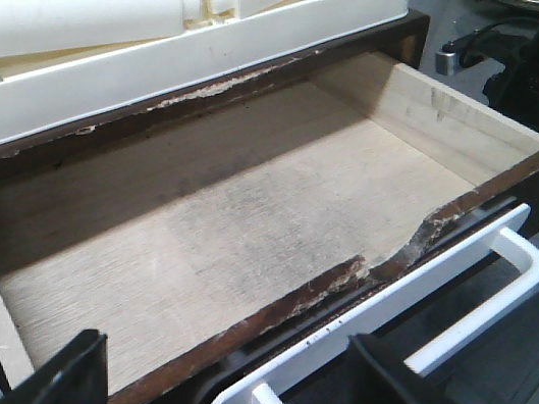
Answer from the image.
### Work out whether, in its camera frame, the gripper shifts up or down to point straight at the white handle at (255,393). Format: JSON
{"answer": "down"}

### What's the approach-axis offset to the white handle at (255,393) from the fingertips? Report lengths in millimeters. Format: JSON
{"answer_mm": 60}

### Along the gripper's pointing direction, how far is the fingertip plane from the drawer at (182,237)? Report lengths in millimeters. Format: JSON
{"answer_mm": 196}

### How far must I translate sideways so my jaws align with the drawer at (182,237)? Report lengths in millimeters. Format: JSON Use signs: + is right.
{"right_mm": -25}

